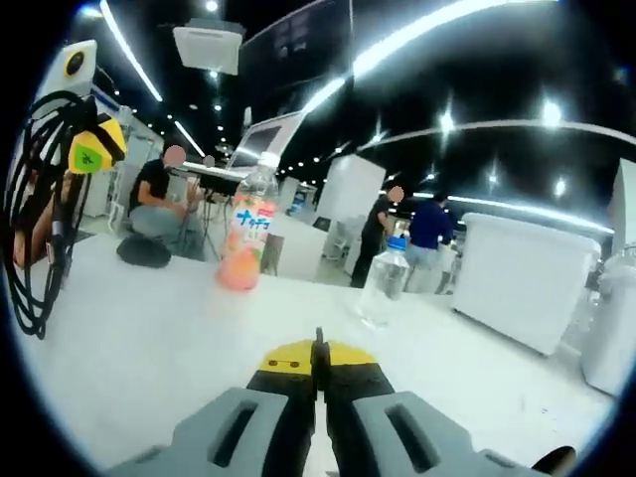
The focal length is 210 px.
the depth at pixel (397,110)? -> I'd estimate 281.6 centimeters.
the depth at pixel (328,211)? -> I'd estimate 474.1 centimeters.
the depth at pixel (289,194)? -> I'd estimate 529.9 centimeters.
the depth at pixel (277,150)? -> I'd estimate 51.6 centimeters.
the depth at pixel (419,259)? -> I'd estimate 238.1 centimeters.
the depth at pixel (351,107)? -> I'd estimate 316.8 centimeters.
